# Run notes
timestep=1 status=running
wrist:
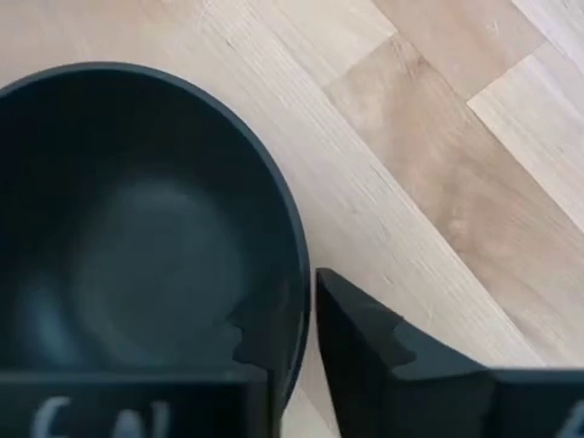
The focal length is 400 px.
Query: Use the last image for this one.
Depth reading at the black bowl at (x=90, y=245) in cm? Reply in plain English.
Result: It's roughly 16.3 cm from the lens.
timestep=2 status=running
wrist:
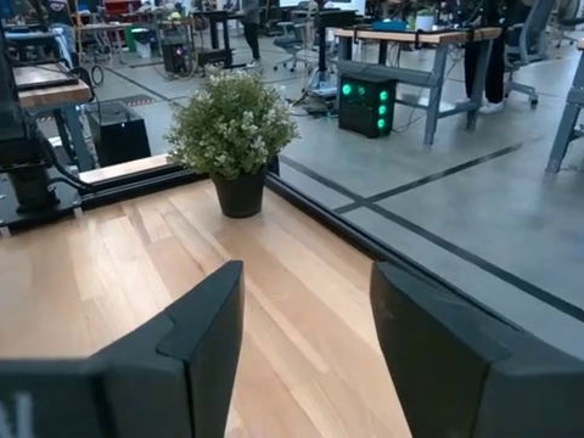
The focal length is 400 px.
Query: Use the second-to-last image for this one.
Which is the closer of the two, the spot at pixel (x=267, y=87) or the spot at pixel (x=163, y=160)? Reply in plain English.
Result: The spot at pixel (x=163, y=160), it seems.
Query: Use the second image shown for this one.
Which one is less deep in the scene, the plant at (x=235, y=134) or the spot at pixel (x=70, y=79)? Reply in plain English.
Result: The plant at (x=235, y=134) is nearer the lens.
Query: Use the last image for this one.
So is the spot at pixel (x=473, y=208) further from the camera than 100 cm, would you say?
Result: yes
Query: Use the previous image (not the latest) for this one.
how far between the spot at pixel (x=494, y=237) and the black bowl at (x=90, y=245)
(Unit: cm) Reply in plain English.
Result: Just about 17.5 cm.
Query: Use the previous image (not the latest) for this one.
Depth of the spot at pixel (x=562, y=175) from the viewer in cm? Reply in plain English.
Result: Maybe 17.7 cm.
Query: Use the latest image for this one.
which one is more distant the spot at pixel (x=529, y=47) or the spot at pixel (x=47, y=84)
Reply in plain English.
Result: Looks like the spot at pixel (x=529, y=47).
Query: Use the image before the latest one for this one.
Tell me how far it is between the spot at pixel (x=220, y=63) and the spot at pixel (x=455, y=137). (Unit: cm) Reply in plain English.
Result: roughly 11.9 cm
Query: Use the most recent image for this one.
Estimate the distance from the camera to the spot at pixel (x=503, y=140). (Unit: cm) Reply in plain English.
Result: The camera is 335.8 cm from the spot at pixel (x=503, y=140).
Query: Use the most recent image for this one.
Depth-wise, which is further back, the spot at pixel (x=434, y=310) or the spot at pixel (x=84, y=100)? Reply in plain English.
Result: the spot at pixel (x=84, y=100)
